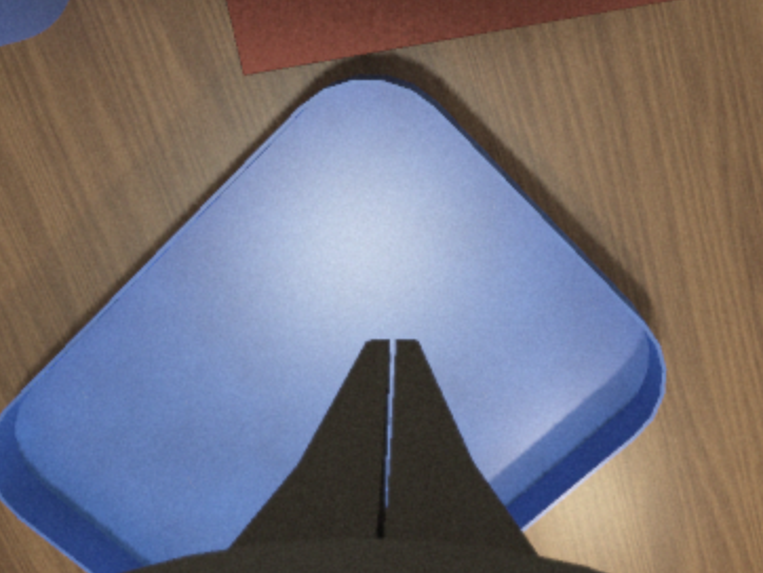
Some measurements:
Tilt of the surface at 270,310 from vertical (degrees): 90°
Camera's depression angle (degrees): 71°
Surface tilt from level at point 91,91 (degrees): 0°
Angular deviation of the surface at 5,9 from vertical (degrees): 1°
